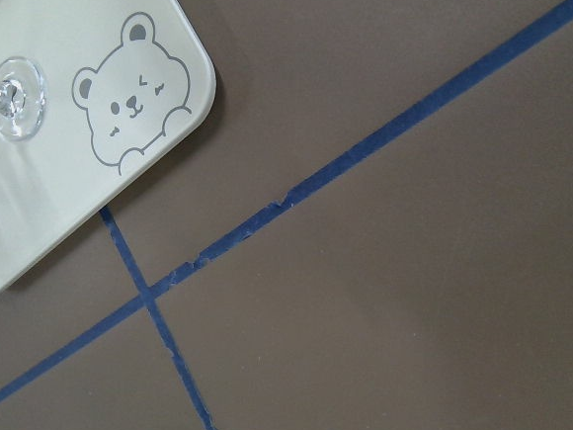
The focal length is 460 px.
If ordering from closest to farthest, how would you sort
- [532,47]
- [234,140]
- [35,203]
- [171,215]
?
1. [532,47]
2. [234,140]
3. [171,215]
4. [35,203]

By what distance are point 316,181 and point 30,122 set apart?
0.258 meters

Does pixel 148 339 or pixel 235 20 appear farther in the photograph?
pixel 148 339

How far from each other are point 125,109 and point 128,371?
0.653 ft

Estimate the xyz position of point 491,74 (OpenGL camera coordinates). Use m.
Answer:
(0.105, 0.072, -0.237)

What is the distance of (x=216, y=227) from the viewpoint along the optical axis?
311mm

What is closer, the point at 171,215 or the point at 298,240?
the point at 298,240

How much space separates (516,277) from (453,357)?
2.17 inches

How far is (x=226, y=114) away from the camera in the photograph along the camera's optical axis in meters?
0.303

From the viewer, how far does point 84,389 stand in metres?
0.372

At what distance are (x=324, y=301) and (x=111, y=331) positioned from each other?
0.182 metres

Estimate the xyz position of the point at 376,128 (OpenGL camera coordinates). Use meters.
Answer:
(0.052, 0.050, -0.263)

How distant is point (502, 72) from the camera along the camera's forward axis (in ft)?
0.771

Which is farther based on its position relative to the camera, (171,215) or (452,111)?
(171,215)

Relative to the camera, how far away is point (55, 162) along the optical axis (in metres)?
0.369

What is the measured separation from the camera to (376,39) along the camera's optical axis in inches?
10.24

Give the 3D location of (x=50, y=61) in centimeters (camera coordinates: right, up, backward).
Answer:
(-18.9, 12.3, -36.6)

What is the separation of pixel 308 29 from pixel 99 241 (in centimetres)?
22.2

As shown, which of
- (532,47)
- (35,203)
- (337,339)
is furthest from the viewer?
(35,203)

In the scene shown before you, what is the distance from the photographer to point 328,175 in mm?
276

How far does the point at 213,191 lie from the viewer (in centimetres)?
31.0

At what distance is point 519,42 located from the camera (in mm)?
231

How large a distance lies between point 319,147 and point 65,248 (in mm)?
232
